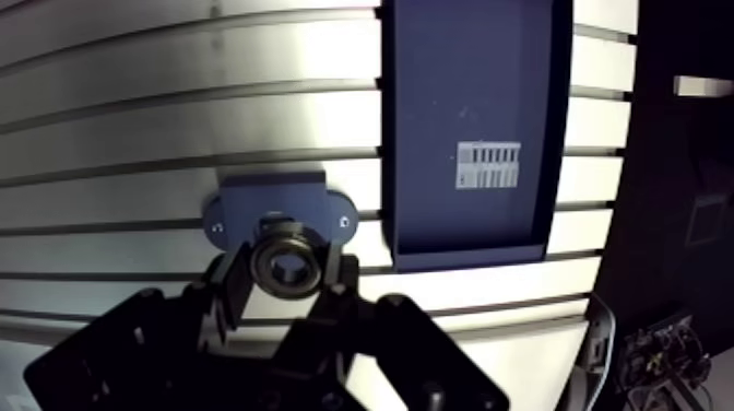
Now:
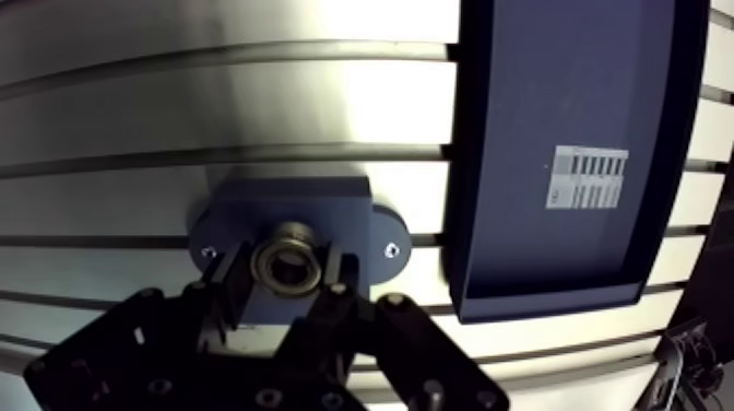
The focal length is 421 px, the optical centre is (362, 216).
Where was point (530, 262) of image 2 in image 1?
[450, 230]
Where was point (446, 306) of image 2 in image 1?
[390, 267]
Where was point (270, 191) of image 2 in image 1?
[259, 182]
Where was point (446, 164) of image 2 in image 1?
[379, 160]
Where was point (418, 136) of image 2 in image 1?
[358, 141]
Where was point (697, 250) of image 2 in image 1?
[607, 222]
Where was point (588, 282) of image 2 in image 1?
[502, 246]
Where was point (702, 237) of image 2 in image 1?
[610, 211]
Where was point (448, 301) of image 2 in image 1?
[390, 261]
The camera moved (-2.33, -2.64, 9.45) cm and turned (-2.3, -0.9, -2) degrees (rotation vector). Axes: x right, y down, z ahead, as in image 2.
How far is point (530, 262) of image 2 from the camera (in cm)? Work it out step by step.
Match in image 1: (450, 230)
Lens distortion: too large to triangulate
Estimated depth ≈ 22.9 cm
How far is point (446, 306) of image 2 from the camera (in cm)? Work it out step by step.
Match in image 1: (390, 267)
Lens distortion: small
Without the rotation = (390, 267) rotated by (2.3, 0.9, 2) degrees = (395, 251)
Parallax in y = 251 - 306 = -55 px
Pixels from centre = 251 - 216 = 35 px
Depth = (focal length * move down - pixels from centre * move ahead) / parallax = (421 * (-2.64) - 35 * 9.45) / (-55) = (-1111.44 - 330.75) / (-55) = -1442.19 / (-55) = 26.2 cm
